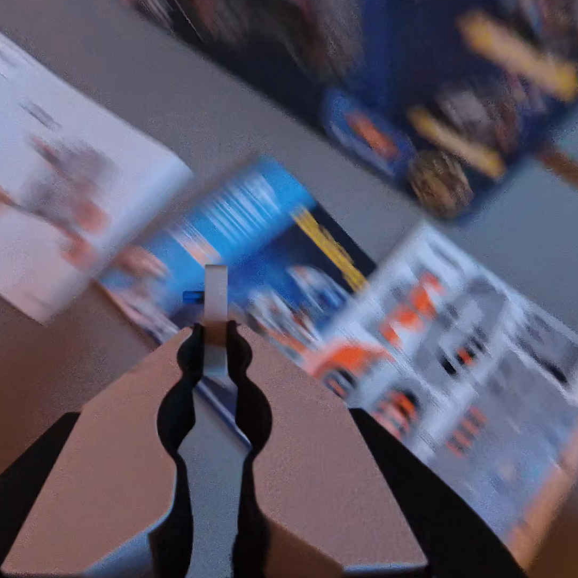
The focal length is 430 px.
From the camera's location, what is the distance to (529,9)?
0.647 ft

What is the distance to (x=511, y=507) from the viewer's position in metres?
0.206

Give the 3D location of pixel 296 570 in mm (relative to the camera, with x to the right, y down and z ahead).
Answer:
(1, 44, 62)

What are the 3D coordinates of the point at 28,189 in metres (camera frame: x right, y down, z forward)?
(-0.142, -0.052, 0.226)

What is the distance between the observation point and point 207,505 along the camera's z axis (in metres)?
0.174

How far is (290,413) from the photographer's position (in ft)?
0.302

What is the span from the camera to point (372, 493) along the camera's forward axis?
0.074 m

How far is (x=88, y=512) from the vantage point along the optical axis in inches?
2.46

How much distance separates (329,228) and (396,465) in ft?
0.608

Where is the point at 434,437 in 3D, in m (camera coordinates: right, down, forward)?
(0.069, 0.074, 0.213)

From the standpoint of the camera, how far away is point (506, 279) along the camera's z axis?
27.2cm

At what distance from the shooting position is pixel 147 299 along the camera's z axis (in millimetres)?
209

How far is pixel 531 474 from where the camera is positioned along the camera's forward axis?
8.55 inches

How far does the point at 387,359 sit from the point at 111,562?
188mm
